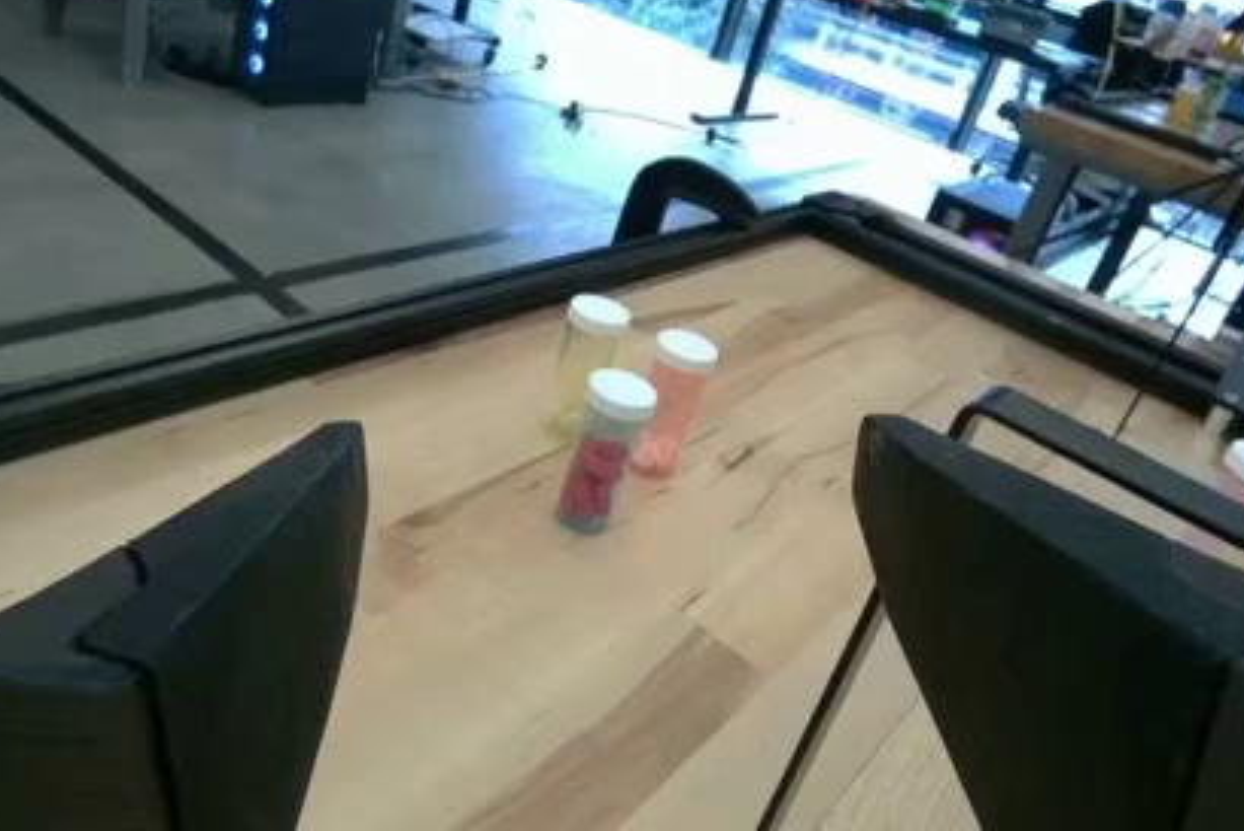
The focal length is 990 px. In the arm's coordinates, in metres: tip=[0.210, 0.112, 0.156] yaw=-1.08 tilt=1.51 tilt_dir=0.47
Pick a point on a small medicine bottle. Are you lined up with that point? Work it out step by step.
Small medicine bottle: pixel (622, 400)
Spot straight below the gripper: below the image
Gap right in the image ≈ 0.058 m
Gap up in the image ≈ 0.226 m
Image right, in the arm's axes = (cos(yaw), sin(yaw)) = (cos(-1.08), sin(-1.08)) = (0.471, -0.882)
Image up, in the arm's axes = (-sin(yaw), cos(yaw)) = (0.882, 0.471)
Move = gap right × image right + gap up × image up = 0.058 × (0.471, -0.882) + 0.226 × (0.882, 0.471) = (0.227, 0.055) m
Target = tip + move = (0.210, 0.112) + (0.227, 0.055) = (0.437, 0.167) m
Length of the move = √(0.227² + 0.055²) = 0.234 m
Lined up (within 0.02 m)? 0.234 ≥ 0.02, so no
